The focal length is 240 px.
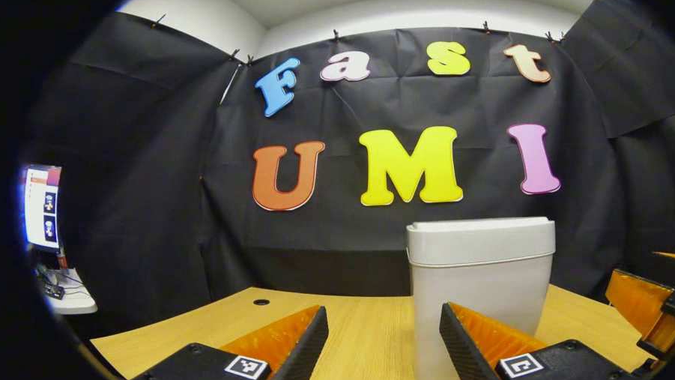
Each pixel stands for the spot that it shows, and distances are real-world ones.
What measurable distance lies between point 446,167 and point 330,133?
484 mm

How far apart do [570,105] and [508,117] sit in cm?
32.4

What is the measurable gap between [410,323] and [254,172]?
874 millimetres

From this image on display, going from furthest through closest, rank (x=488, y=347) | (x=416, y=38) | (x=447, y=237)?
(x=416, y=38)
(x=447, y=237)
(x=488, y=347)

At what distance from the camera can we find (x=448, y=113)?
837 mm

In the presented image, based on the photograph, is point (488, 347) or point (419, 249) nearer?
point (488, 347)

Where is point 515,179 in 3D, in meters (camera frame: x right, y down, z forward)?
(0.625, -0.057, 0.679)

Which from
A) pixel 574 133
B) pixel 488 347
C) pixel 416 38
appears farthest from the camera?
pixel 416 38

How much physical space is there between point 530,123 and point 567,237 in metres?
0.53

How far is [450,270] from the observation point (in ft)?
0.75

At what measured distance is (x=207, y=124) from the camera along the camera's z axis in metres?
1.00

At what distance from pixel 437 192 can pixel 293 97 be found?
799 millimetres

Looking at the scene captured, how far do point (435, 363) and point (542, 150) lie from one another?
878 mm

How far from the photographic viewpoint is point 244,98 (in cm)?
109.3

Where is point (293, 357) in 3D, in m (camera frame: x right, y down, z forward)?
(-0.025, 0.084, 0.083)

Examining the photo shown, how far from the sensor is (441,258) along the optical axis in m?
0.23

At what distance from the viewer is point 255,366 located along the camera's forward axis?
0.215ft

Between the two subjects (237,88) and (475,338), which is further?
(237,88)

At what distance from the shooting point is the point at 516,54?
2.349ft

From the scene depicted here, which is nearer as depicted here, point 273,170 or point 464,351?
point 464,351

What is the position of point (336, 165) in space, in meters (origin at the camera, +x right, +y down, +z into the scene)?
(-0.008, -0.108, 0.923)

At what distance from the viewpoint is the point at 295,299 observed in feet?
2.44

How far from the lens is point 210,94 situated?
3.289 ft
